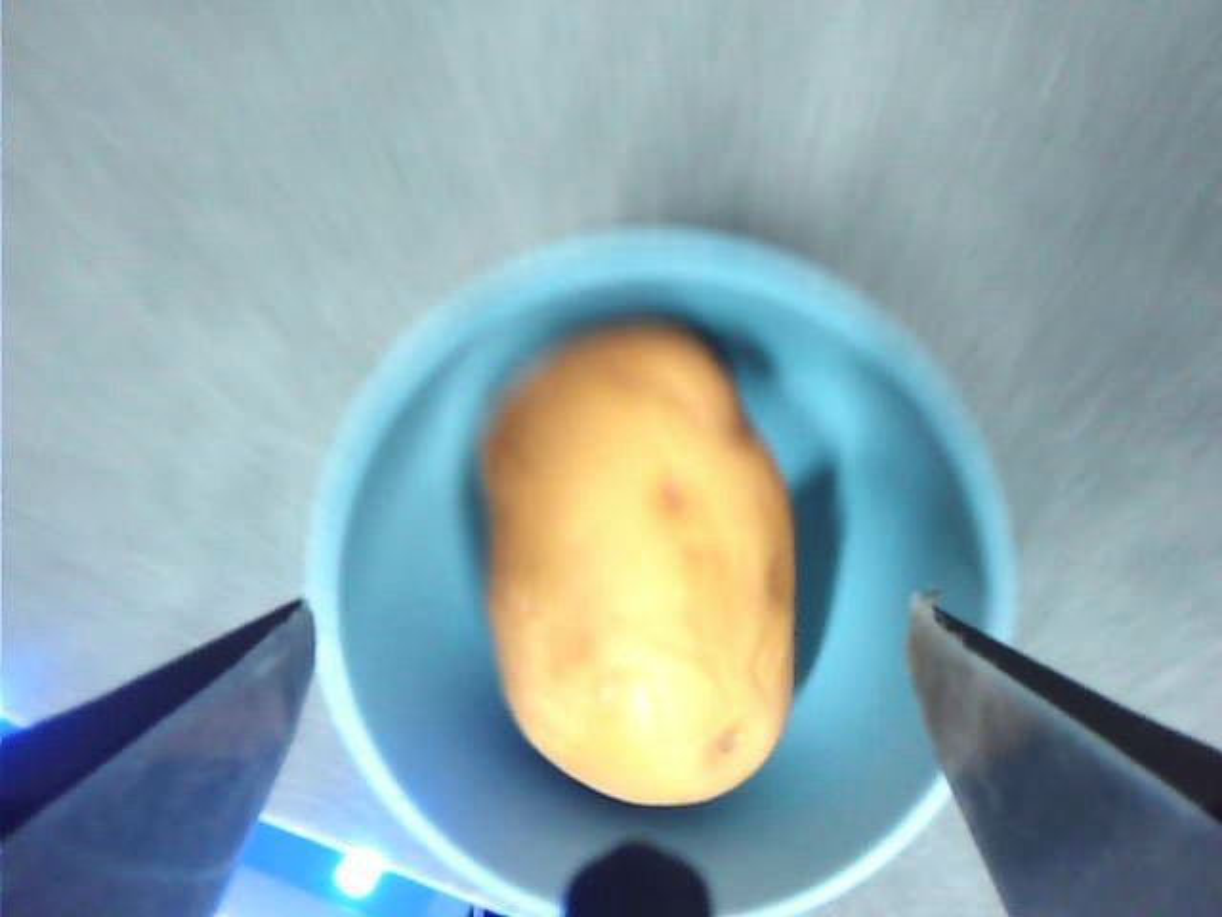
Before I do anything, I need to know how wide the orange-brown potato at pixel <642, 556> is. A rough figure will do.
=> 2 inches, roughly.
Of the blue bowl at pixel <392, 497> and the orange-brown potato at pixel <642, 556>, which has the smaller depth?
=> I'd say the orange-brown potato.
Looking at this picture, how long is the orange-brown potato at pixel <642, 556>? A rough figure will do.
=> I'd say 3 inches.
